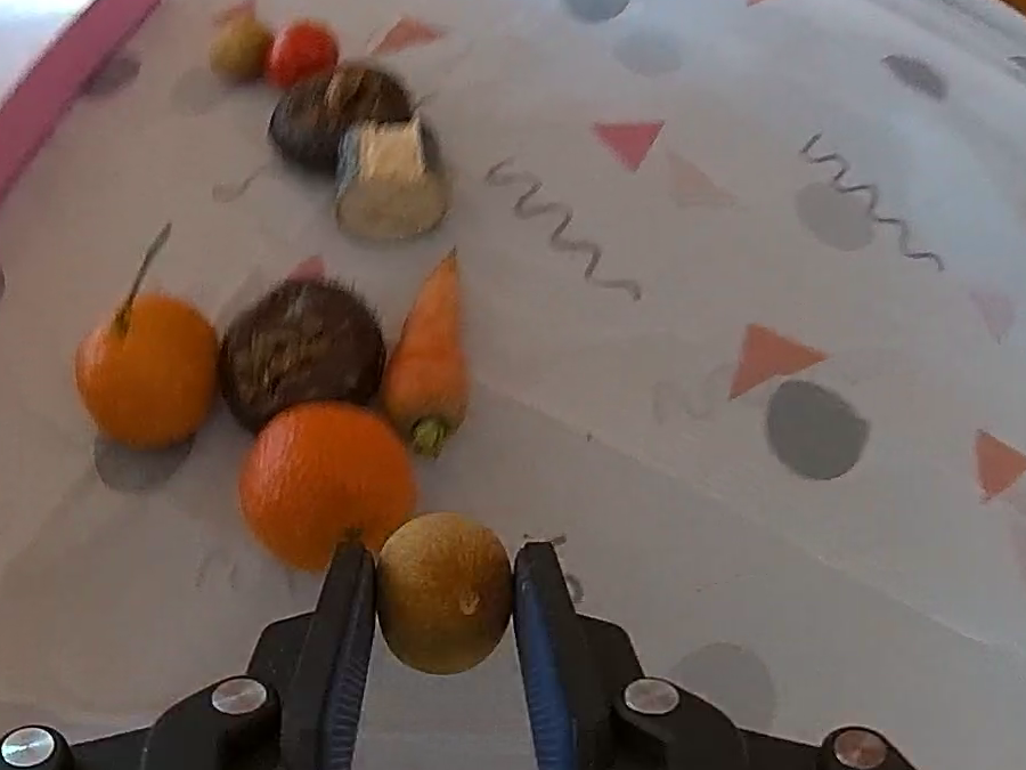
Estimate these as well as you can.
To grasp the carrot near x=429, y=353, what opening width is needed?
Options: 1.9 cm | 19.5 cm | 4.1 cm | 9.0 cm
1.9 cm
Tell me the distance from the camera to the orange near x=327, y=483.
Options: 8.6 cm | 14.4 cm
14.4 cm
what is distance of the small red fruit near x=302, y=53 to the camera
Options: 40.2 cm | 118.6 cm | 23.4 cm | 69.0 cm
23.4 cm
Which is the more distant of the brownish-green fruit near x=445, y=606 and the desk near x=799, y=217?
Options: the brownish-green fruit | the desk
the desk
